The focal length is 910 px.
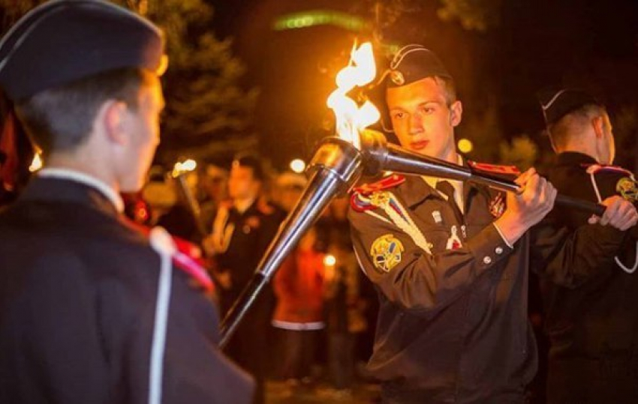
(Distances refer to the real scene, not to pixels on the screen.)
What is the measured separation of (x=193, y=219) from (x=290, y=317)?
1983mm

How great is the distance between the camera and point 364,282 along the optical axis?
9.97 m

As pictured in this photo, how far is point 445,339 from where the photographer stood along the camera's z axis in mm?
3658

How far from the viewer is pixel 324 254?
9.77 metres

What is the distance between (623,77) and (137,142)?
400 inches

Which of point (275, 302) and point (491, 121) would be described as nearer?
point (275, 302)

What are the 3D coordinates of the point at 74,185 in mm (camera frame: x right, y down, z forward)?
(-557, -38, 2082)

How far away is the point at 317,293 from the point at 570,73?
426 cm

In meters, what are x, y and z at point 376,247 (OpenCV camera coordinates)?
(0.24, 0.19, 3.75)

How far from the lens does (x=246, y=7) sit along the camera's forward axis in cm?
3819

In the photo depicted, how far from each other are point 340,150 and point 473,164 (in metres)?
1.18

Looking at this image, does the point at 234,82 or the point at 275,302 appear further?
the point at 234,82

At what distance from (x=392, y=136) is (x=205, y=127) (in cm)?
2661

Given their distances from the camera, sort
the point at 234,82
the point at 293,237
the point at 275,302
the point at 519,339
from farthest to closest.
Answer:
the point at 234,82 → the point at 275,302 → the point at 519,339 → the point at 293,237

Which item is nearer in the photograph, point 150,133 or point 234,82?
point 150,133

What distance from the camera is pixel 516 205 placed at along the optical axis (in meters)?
3.48

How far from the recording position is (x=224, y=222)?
27.6ft

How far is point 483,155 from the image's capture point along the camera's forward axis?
15.5m

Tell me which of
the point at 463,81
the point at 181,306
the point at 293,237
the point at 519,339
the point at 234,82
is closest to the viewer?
the point at 181,306

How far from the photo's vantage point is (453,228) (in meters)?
3.82

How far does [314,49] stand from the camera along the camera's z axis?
137 feet

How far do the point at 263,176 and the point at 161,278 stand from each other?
678 cm

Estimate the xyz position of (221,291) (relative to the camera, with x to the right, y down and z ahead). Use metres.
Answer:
(-0.81, 0.75, 7.65)
